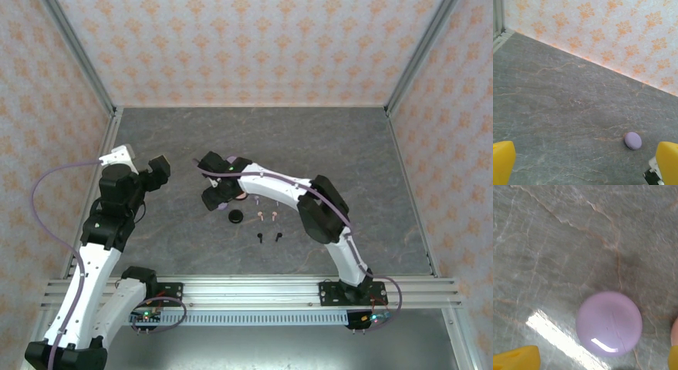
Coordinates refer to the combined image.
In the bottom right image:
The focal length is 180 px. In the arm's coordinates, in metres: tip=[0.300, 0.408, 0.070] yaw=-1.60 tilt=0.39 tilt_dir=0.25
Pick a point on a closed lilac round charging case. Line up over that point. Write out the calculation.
Closed lilac round charging case: pixel (609, 323)
Spot straight below the gripper: (608, 334)
Offset right in the image ≈ 0.000 m
Offset up in the image ≈ 0.008 m
Image right, in the arm's axes = (cos(yaw), sin(yaw)) = (cos(-1.60), sin(-1.60)) = (-0.029, -1.000)
Image up, in the arm's axes = (-sin(yaw), cos(yaw)) = (1.000, -0.029)
Move = offset right × image right + offset up × image up = 0.000 × (-0.029, -1.000) + 0.008 × (1.000, -0.029) = (0.008, 0.000) m
Target = tip + move = (0.300, 0.408) + (0.008, 0.000) = (0.308, 0.408) m
Length of the move = √(0.008² + 0.000²) = 0.008 m
Lined up to begin with (within 0.02 m)? 0.008 < 0.02, so yes
